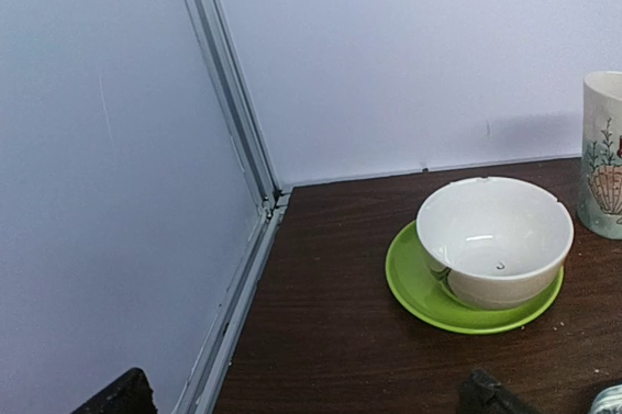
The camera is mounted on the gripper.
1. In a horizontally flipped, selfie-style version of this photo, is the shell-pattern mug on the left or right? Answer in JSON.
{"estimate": "left"}
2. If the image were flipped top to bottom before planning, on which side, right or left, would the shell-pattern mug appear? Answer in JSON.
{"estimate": "right"}
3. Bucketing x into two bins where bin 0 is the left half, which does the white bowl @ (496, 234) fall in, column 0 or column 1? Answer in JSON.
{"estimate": "column 1"}
